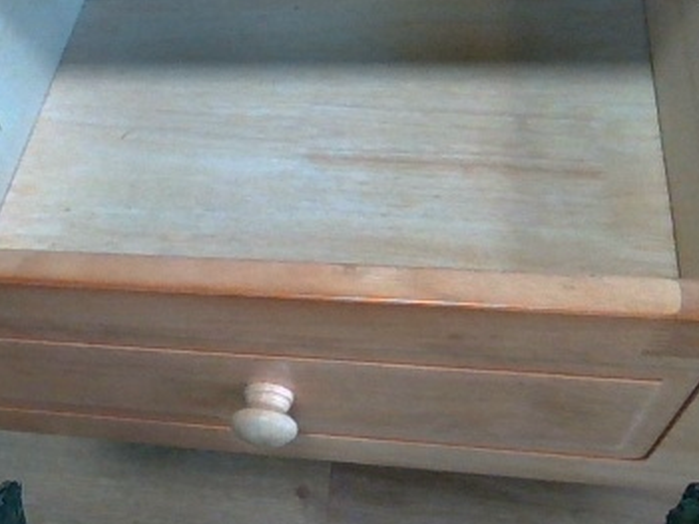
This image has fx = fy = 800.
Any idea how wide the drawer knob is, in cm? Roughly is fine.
2

